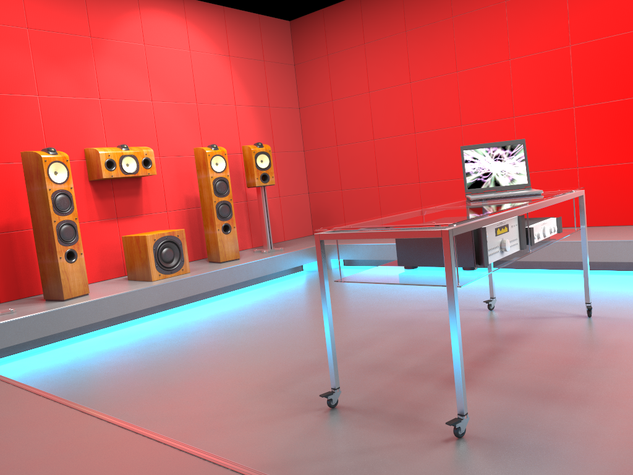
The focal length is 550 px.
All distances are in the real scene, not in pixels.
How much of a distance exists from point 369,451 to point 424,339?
117cm

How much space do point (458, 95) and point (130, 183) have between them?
311cm

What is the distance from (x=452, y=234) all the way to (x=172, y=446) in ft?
3.32

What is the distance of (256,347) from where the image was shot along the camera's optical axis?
9.95ft

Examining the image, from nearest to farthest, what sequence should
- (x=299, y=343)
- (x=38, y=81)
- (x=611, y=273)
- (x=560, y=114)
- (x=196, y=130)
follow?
1. (x=299, y=343)
2. (x=611, y=273)
3. (x=38, y=81)
4. (x=560, y=114)
5. (x=196, y=130)

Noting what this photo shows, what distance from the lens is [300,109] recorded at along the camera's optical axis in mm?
6434

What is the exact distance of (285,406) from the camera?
2.17 metres

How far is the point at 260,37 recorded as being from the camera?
5980mm

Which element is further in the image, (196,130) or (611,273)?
(196,130)

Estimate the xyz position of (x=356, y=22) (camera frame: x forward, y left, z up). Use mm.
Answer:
(5766, -426, 2259)

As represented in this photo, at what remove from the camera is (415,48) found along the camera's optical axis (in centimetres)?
538

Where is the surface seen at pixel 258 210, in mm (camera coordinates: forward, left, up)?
(5905, 629, 290)

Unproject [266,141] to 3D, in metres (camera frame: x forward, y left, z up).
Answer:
(6.02, 0.55, 1.05)

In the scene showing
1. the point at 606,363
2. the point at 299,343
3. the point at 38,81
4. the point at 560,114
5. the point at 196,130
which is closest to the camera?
the point at 606,363

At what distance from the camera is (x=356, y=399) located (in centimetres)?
217

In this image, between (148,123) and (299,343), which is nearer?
(299,343)

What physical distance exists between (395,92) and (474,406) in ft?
13.7

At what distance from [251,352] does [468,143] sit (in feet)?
10.6

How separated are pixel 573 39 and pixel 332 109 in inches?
100

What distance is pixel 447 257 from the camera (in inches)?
67.5

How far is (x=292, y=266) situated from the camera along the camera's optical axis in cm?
514

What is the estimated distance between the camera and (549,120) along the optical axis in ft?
15.3
